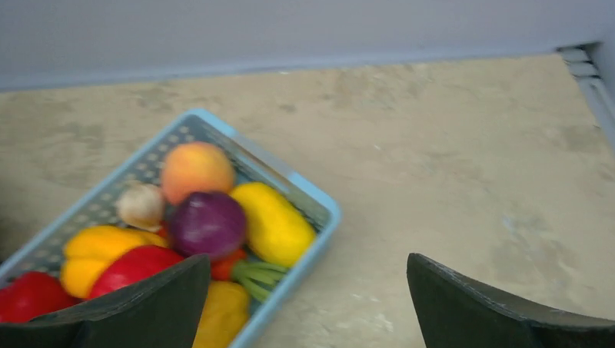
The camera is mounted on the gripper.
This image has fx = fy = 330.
Query: In the actual world, the spot at pixel (495, 90) is how far from the spot at pixel (438, 137)?
(A) 4.6in (B) 7.9in
Result: (A)
Query: Checking: how far is the spot at pixel (362, 283) from the spot at pixel (194, 25)?
(A) 32.8in (B) 15.5in
Result: (B)
Query: what is distance of the spot at pixel (18, 207) to the camera
(A) 16.6in (B) 23.7in
Result: (A)
Query: depth from camera for the spot at pixel (362, 283)
(A) 8.6in (B) 5.4in (C) 21.8in (D) 13.7in
Result: (D)
Query: What is the depth value of the spot at pixel (331, 329)?
(A) 55.1in (B) 13.0in (C) 34.0in (D) 21.0in
Result: (B)
Query: Depth reading at the spot at pixel (438, 137)?
(A) 33.1in (B) 128.1in (C) 65.2in (D) 16.8in
Result: (D)
Query: Distance of the spot at pixel (194, 25) from the lens?
(A) 27.4in (B) 17.9in
Result: (B)
